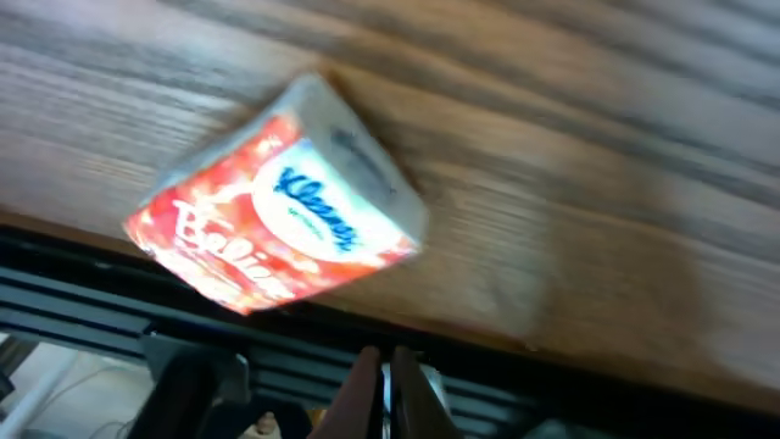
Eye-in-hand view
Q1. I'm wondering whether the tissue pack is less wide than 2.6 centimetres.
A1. No

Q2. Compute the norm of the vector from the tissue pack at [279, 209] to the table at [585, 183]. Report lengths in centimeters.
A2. 8.8 centimetres

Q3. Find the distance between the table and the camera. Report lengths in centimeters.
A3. 11.7 centimetres

